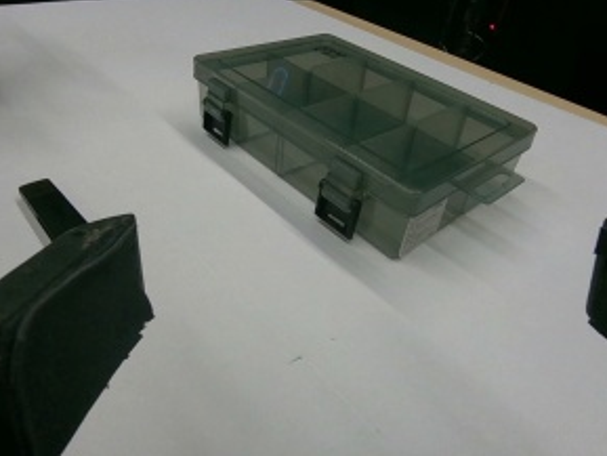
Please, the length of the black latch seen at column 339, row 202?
3.9 centimeters.
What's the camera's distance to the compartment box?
27.6 centimeters.
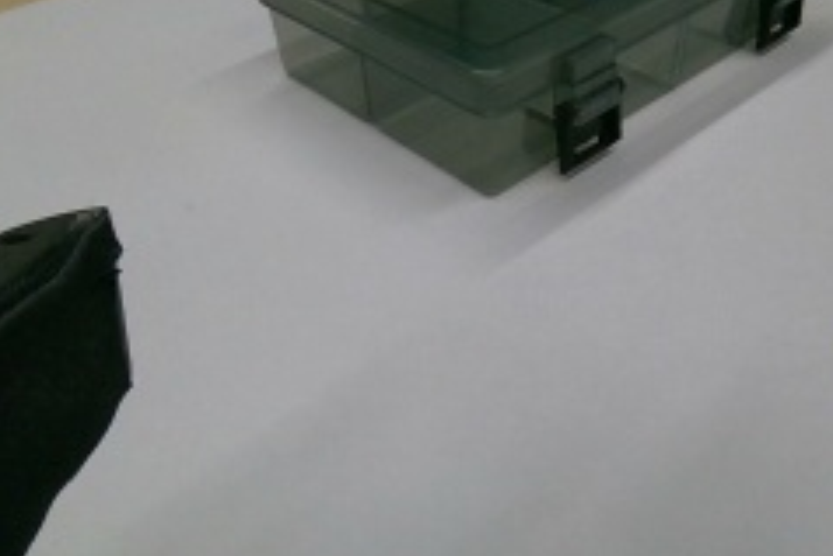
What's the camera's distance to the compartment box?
26.2 centimeters.
